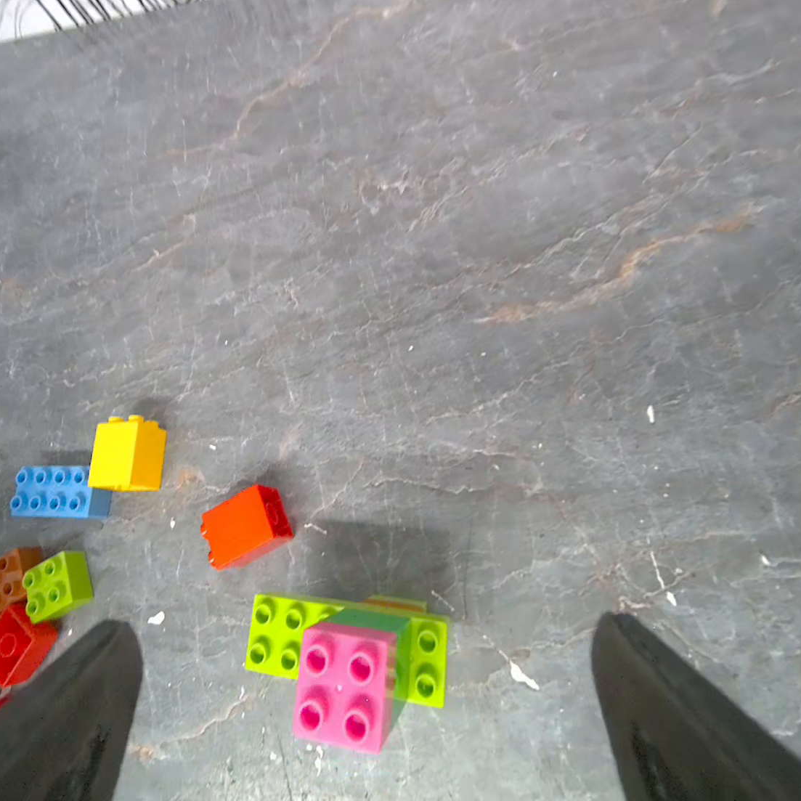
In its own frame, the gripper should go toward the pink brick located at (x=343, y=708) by one centimetre to the left and nine centimetres down.
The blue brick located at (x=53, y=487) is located thirty-two centimetres from the end effector's fingertips.
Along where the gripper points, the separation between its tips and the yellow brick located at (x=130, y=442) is twenty centimetres.
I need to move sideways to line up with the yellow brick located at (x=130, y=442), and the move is sixteen centimetres to the left.
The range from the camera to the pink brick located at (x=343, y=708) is seventeen centimetres.
